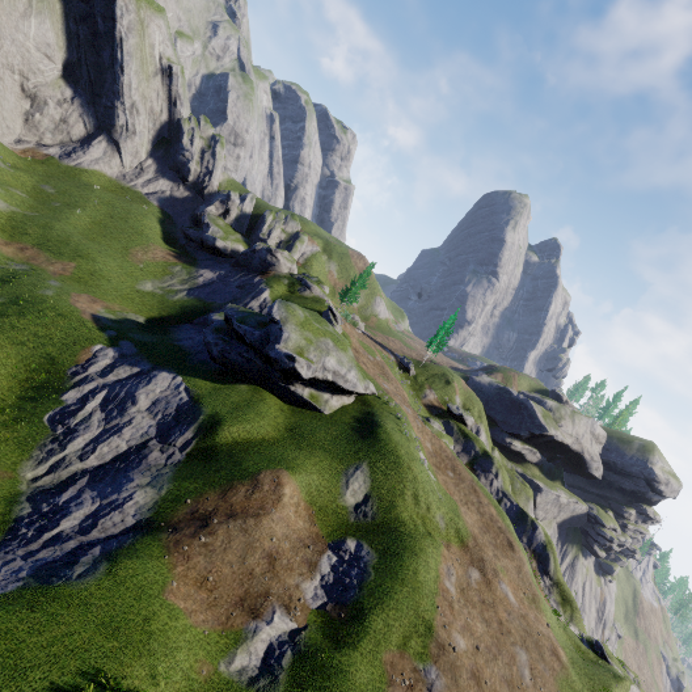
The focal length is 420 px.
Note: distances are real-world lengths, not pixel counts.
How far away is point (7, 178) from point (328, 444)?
52198mm

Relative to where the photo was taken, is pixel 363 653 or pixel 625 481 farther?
pixel 625 481

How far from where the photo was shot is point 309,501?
2771cm

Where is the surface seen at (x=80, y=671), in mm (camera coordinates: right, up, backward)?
(-9068, -11128, -13645)

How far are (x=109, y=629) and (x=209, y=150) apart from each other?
7252 centimetres

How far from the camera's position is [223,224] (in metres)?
63.7

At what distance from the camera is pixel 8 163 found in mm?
52530

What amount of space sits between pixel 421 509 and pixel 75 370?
28716 millimetres

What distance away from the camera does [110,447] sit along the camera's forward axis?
27.7 m

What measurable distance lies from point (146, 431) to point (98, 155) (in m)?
53.8

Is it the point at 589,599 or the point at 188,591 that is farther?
the point at 589,599

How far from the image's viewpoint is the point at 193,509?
23.7 m

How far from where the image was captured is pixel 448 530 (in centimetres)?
3135

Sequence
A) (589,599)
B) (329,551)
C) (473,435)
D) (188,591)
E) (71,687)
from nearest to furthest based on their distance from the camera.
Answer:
(71,687)
(188,591)
(329,551)
(473,435)
(589,599)

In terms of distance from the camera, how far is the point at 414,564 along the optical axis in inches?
998

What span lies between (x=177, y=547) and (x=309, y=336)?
65.3ft

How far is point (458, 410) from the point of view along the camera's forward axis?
182 feet

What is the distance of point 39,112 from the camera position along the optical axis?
60619mm

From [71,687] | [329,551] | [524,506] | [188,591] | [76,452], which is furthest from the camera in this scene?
[524,506]

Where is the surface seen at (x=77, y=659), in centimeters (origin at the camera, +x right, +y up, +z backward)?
(-934, -1094, -1392)

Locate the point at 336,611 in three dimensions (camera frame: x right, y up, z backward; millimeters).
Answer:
(-524, -13685, -21113)

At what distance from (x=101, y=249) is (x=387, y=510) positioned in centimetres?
4442

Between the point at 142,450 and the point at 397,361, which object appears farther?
the point at 397,361
